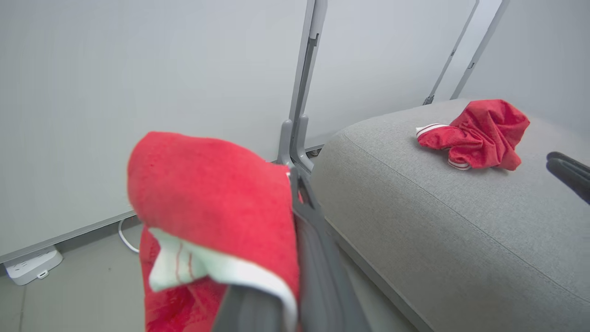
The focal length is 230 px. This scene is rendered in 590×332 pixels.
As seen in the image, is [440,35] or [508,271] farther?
[440,35]

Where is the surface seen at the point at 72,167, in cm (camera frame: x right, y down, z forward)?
(-44.6, 1.8, 43.8)

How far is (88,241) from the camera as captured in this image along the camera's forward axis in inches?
22.39

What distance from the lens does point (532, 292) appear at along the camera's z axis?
285 millimetres

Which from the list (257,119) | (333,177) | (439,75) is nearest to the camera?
(333,177)

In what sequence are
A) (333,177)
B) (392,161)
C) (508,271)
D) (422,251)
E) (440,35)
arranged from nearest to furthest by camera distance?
(508,271) < (422,251) < (392,161) < (333,177) < (440,35)

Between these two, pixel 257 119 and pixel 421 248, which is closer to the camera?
pixel 421 248

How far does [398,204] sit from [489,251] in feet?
0.472

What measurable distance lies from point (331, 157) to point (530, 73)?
1.208 meters

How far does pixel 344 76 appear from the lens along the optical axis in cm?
82.1

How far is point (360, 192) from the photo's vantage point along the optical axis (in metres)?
0.477

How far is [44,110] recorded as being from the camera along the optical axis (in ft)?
1.203

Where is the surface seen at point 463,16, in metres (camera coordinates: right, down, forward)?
(0.885, -0.744, 1.134)

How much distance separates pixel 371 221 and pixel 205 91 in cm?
47.1

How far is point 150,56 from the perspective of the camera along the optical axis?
42.4cm

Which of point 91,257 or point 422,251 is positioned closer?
point 422,251

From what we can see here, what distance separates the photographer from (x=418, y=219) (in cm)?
39.1

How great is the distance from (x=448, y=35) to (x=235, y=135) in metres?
1.228

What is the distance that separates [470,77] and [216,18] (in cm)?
143.7

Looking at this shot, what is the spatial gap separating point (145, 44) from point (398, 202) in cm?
55.2

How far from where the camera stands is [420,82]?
4.080 ft

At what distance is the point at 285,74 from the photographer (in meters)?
0.647

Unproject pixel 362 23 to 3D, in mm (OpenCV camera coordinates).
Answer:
(226, -443, 732)
